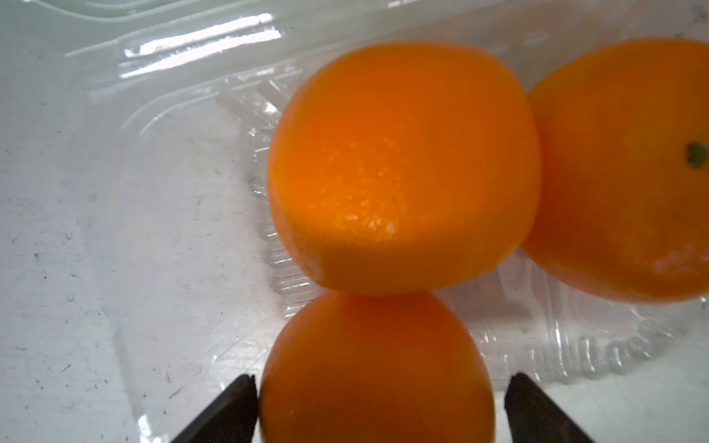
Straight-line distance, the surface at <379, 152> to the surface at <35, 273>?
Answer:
My estimate is 19.2 cm.
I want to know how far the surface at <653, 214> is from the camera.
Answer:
Looks like 6.9 cm.
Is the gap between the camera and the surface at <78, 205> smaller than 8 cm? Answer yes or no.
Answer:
No.
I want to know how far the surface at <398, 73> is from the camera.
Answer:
The surface at <398, 73> sits about 6.8 cm away.
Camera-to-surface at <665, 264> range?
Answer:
Depth: 7.1 cm.
